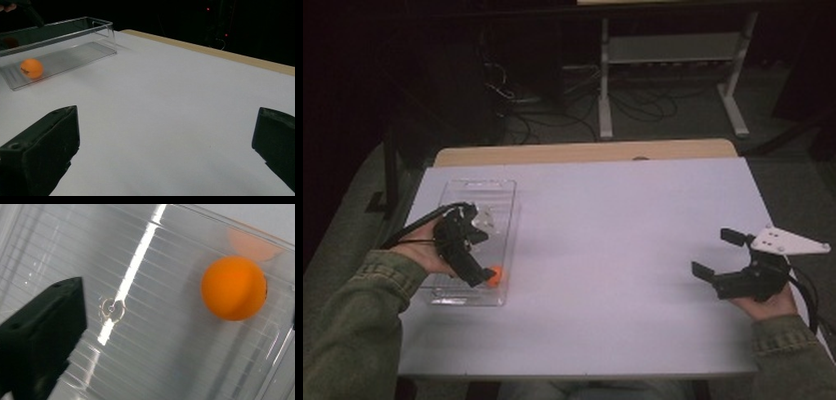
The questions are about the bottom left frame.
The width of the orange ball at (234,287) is 1.5 in.
